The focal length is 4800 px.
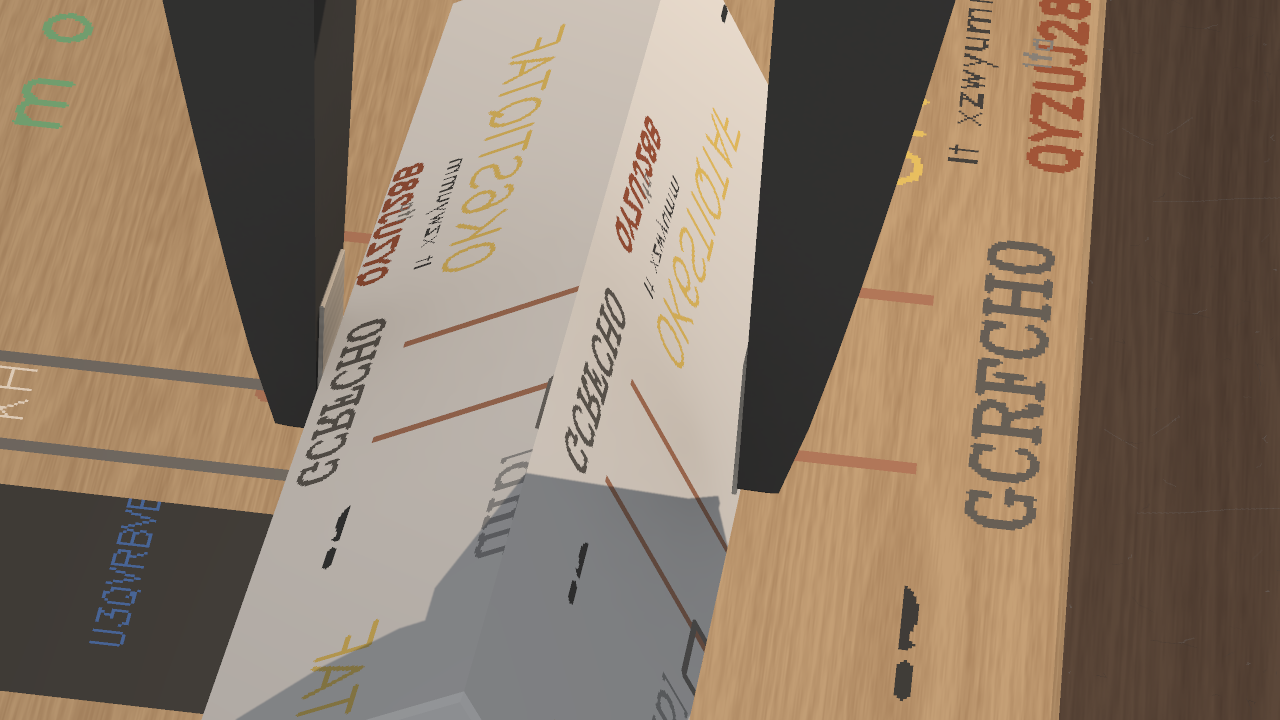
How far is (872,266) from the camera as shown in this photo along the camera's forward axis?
121.2 cm

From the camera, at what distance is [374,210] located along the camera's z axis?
121.9cm

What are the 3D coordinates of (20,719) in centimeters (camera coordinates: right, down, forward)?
(-14.0, 8.1, 108.5)

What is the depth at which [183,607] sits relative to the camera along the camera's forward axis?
1.113m

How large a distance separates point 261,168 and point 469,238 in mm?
47

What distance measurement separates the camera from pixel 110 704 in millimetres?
1089

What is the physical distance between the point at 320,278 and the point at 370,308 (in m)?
0.020

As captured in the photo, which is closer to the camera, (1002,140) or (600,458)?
(600,458)

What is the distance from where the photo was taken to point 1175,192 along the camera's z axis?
233.1cm

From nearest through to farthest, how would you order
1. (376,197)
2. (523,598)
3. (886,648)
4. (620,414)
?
(523,598)
(620,414)
(886,648)
(376,197)

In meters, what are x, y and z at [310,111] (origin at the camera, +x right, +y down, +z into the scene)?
(-0.043, -0.032, 0.622)

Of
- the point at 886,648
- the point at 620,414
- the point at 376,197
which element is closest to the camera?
the point at 620,414

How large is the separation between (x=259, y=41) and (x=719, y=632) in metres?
0.515

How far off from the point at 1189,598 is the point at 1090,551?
5.0 cm

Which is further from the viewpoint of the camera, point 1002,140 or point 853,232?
point 1002,140

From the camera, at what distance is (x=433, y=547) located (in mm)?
603

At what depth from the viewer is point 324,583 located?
608 millimetres

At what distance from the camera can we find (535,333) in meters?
0.636

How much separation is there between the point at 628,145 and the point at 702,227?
0.076ft

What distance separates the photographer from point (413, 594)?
596mm

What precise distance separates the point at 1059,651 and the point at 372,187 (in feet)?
0.747

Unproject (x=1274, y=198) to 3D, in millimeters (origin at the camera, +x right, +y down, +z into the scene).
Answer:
(308, -78, 2331)
